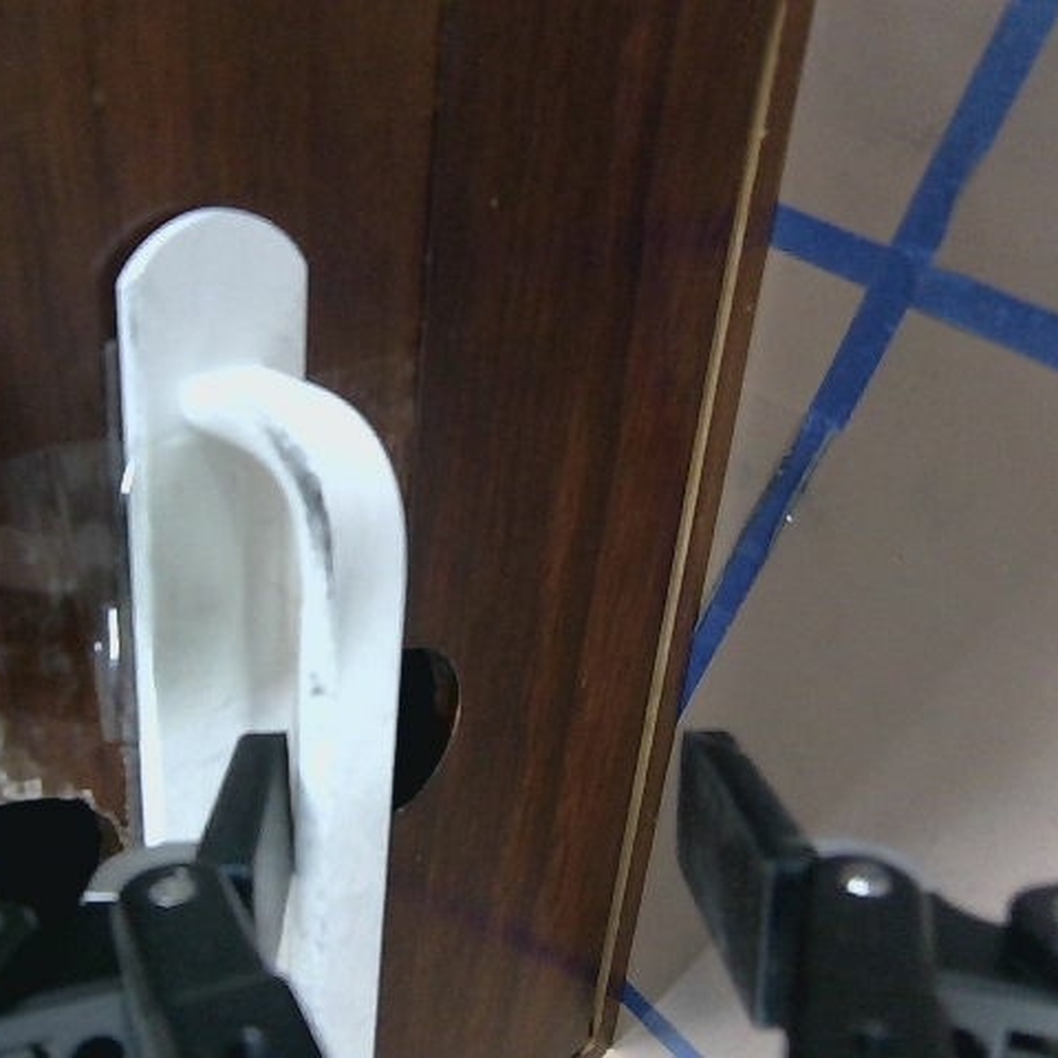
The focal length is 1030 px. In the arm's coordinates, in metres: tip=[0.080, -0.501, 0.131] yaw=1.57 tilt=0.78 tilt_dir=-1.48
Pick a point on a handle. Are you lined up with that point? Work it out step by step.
Handle: pixel (329, 662)
Where the gripper would land, going straight down: (486, 775)
Error right in the picture ≈ 0.002 m
Error up in the picture ≈ 0.029 m
Picture right, in the arm's axes = (cos(yaw), sin(yaw)) = (cos(1.57), sin(1.57)) = (0.001, 1.000)
Picture up, in the arm's axes = (-sin(yaw), cos(yaw)) = (-1.000, 0.001)
Move = error right * picture right + error up * picture up = 0.002 * (0.001, 1.000) + 0.029 * (-1.000, 0.001) = (-0.029, 0.002) m
New position = tip + move = (0.080, -0.501) + (-0.029, 0.002) = (0.051, -0.499) m
Distance to move = sqrt((-0.029)^2 + 0.002^2) = 0.029 m
Lined up (within 0.02 m)? 0.029 >= 0.02, so no
